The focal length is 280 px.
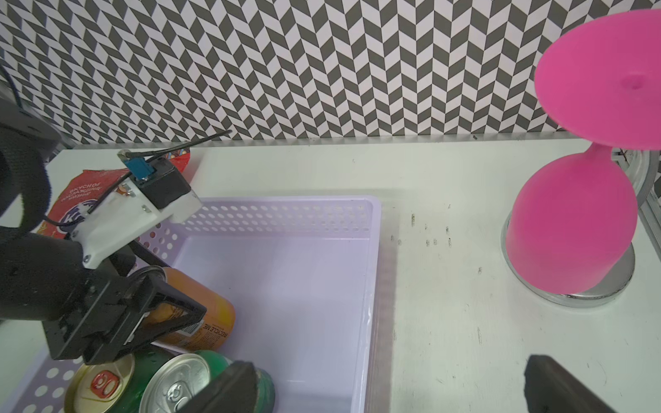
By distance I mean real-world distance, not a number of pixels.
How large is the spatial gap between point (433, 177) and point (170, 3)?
456mm

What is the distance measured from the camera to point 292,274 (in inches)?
15.64

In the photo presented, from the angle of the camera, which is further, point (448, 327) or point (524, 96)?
point (524, 96)

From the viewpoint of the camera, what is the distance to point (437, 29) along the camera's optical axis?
1.249 feet

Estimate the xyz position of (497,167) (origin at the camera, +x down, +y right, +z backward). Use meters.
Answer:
(-0.059, 0.275, -0.424)

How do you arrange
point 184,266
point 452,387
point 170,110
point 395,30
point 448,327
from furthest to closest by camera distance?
1. point 170,110
2. point 184,266
3. point 395,30
4. point 448,327
5. point 452,387

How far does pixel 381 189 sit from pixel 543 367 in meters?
0.386

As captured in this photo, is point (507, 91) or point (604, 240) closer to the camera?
point (604, 240)

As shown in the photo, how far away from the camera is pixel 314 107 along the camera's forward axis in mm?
513

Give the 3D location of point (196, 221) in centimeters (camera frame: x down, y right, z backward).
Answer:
(2.1, -19.2, -44.4)

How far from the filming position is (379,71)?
0.442m

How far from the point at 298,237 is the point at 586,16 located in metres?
0.483

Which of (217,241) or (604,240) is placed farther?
(217,241)

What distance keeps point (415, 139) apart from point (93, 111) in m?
0.640

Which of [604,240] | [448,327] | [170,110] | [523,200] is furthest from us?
[170,110]

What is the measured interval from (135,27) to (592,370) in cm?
73.8

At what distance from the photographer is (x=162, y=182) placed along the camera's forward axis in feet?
0.842

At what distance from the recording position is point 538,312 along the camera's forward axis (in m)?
0.296

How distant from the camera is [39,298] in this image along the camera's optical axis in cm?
21.6

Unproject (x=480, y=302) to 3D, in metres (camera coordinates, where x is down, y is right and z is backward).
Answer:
(0.110, 0.183, -0.318)

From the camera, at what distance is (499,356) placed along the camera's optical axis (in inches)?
11.15

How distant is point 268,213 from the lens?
1.308 feet

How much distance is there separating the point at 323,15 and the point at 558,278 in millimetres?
413
